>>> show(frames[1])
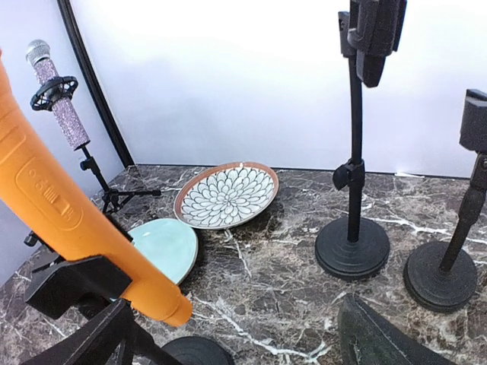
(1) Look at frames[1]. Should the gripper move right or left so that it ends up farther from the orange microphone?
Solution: right
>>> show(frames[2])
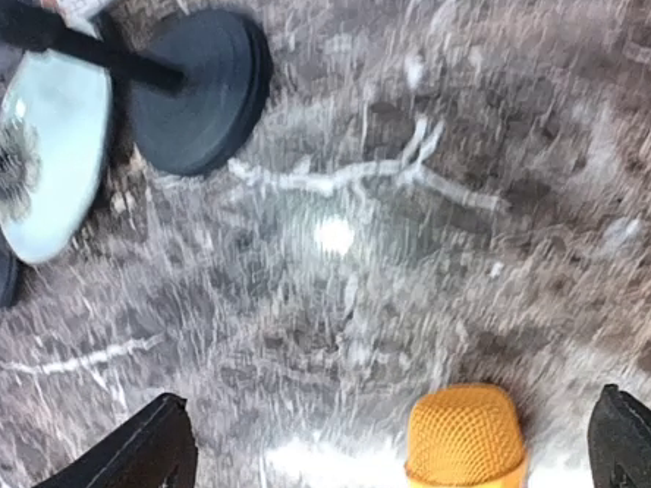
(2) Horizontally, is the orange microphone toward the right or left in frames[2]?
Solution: right
